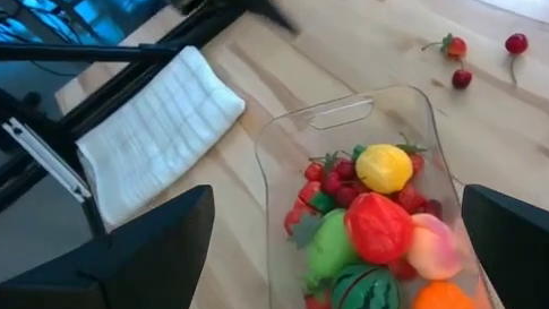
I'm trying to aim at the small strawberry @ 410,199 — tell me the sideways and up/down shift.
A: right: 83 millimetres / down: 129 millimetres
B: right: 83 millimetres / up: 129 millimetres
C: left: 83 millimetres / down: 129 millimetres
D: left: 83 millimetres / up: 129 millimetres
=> A
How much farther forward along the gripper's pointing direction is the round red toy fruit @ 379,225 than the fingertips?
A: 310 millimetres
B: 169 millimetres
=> B
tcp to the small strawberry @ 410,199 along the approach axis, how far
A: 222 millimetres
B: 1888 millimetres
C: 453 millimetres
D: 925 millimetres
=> A
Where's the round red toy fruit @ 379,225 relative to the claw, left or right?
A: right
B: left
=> A
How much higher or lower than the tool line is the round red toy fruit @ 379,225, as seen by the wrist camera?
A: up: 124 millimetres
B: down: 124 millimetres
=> B
